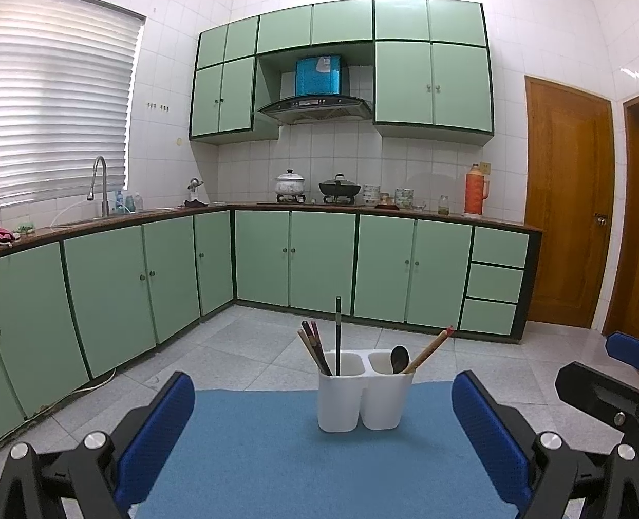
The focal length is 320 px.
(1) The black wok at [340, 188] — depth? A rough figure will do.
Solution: Around 2.2 m.
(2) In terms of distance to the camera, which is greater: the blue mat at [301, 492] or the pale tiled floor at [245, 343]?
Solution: The pale tiled floor.
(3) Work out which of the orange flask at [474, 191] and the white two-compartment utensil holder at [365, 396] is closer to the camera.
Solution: The white two-compartment utensil holder.
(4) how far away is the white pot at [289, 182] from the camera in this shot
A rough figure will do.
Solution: Around 2.3 m.
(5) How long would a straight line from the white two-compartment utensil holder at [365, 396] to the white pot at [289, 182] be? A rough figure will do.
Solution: Around 2.0 m.
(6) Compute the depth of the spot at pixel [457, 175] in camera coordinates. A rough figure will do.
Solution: Around 2.2 m.
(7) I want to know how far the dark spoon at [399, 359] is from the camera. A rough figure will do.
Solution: Around 0.5 m.
